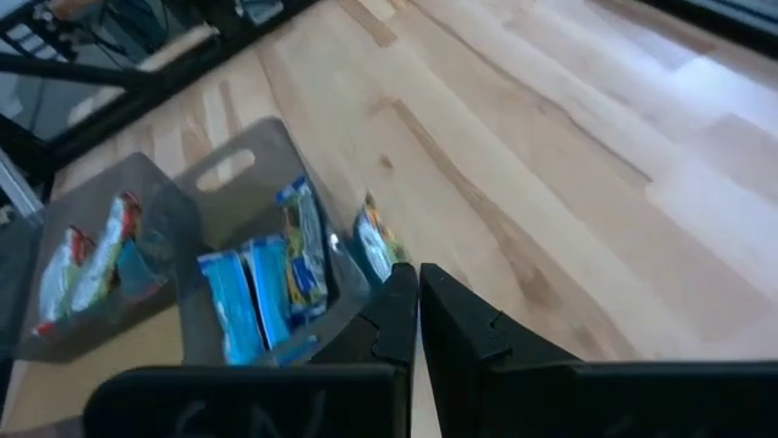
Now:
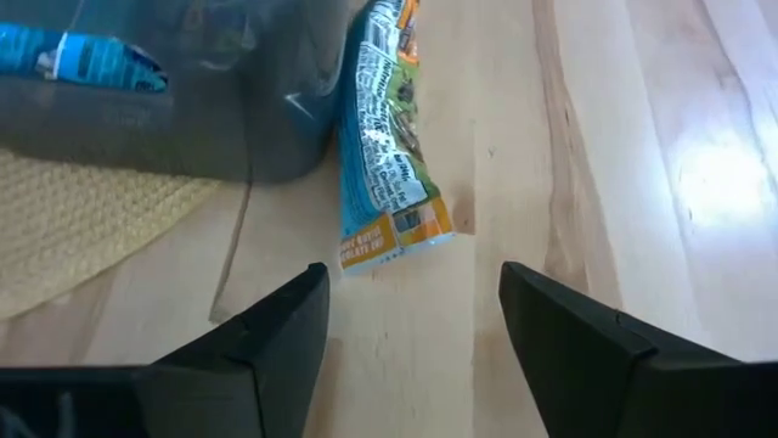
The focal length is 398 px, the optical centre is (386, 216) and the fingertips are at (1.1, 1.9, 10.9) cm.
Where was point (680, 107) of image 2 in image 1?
[530, 142]
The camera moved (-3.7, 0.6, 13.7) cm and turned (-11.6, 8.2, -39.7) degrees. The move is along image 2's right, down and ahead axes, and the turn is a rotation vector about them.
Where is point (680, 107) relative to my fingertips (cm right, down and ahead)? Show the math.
In image 1: (530, 142)
Lens distortion: small
With the camera's turn undone = (530, 142) rotated by (11.6, -8.2, 39.7) degrees = (516, 158)
Disparity in x = 516 - 680 = -164 px
Pixels from centre = 516 - 386 = 130 px
Depth = (focal length * move right - pixels from centre * move ahead) / disparity = (398 * (-3.7) - 130 * 13.7) / (-164) = (-1472.6 - 1781) / (-164) = -3253.6 / (-164) = 19.8 cm
Right of the camera: about 14.8 cm
Down from the camera: about -5.5 cm
Offset = (right, down, depth) - fingertips = (14.8, -5.5, 19.8) - (1.1, 1.9, 10.9) = (13.7, -7.4, 8.9) cm
Between the fingers? no
